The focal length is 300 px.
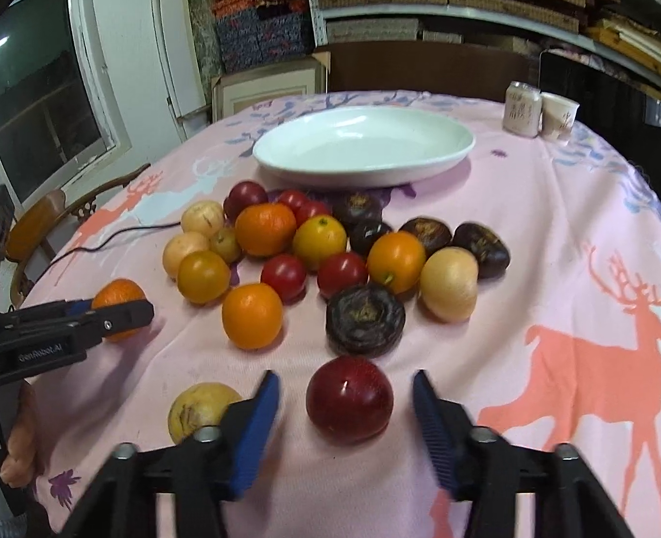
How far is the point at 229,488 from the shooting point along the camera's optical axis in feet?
0.188

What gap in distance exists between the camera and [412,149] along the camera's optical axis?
0.335 m

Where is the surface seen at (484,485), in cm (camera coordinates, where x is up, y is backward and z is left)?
(-5.0, -5.0, -3.6)

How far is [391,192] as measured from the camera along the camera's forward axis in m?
0.268

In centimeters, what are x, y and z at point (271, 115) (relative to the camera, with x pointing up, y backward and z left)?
(33.2, -57.6, 12.9)

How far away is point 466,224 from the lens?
19.0 centimetres

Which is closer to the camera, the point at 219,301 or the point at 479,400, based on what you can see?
the point at 479,400

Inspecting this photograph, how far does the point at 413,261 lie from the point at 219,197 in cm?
25.0

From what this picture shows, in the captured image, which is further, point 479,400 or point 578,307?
point 578,307

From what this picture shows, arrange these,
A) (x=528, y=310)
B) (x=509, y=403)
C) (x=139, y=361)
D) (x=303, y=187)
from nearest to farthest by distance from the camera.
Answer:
(x=509, y=403) → (x=528, y=310) → (x=139, y=361) → (x=303, y=187)

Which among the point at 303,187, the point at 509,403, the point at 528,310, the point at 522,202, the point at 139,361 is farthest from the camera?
the point at 303,187

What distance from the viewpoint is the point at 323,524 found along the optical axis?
3.34 inches

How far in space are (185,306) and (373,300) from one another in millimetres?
139

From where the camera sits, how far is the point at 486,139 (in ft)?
1.237

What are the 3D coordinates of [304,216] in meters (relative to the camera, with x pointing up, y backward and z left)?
(0.040, -0.225, 0.020)

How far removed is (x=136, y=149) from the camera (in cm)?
109.9

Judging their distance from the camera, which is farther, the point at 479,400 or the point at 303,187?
the point at 303,187

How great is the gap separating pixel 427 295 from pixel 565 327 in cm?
9.3

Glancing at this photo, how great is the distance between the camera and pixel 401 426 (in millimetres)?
119

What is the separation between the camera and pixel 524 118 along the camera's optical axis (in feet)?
1.222

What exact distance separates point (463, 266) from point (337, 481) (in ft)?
0.403

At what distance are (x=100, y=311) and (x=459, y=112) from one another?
0.602m

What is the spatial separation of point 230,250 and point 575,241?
0.280 m
